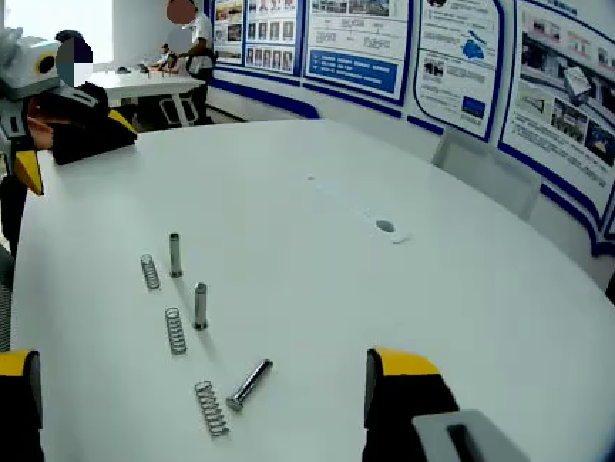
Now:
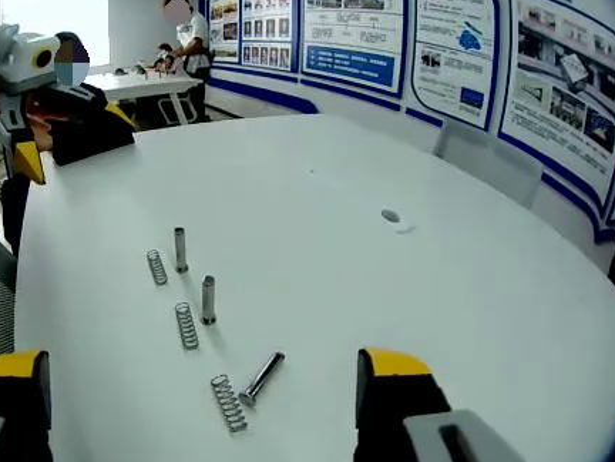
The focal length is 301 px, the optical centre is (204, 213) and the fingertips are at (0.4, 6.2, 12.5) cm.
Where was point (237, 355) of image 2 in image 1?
[225, 361]
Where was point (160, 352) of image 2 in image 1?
[150, 356]
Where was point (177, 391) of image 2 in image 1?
[165, 394]
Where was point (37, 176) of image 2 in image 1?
[36, 186]
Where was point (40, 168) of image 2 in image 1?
[39, 178]
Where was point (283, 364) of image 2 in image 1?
[271, 371]
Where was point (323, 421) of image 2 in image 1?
[313, 426]
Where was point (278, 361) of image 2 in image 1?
[266, 368]
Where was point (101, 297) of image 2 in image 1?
[95, 300]
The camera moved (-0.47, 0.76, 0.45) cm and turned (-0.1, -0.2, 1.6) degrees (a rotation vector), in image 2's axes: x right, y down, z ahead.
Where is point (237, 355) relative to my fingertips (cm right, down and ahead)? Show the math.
In image 1: (225, 361)
Lens distortion: too large to triangulate
Depth by eye ≈ 26.2 cm
Right of the camera ≈ 3.1 cm
Down from the camera ≈ 13.4 cm
From the fingertips = (right, down, depth) − fingertips = (3.1, 13.4, 26.2) − (0.4, 6.2, 12.5) = (2.7, 7.2, 13.7) cm
Between the fingers? no
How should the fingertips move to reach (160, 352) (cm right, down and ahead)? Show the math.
In image 1: (150, 356)
Lens distortion: too large to triangulate
Depth by eye ≈ 26.4 cm
Right of the camera ≈ -4.2 cm
Down from the camera ≈ 13.3 cm
From the fingertips = (right, down, depth) − fingertips = (-4.2, 13.3, 26.4) − (0.4, 6.2, 12.5) = (-4.6, 7.1, 13.9) cm
Between the fingers? no
